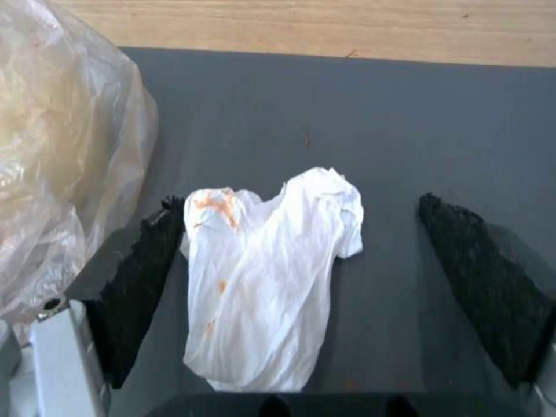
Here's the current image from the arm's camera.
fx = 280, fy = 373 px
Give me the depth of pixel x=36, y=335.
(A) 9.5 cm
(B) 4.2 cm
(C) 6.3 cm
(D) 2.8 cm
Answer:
C
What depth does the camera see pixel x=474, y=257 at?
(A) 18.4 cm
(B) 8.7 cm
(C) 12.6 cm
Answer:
B
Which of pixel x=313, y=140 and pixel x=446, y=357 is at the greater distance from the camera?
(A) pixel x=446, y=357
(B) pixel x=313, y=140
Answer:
B
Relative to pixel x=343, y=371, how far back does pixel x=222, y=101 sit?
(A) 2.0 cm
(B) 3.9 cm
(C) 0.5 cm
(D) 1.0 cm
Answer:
B
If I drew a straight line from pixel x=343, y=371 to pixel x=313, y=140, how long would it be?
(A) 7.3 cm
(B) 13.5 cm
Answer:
A
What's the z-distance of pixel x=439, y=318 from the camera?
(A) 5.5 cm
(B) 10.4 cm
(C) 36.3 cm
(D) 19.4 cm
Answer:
B
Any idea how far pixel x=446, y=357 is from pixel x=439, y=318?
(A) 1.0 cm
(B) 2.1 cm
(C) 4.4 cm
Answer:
A
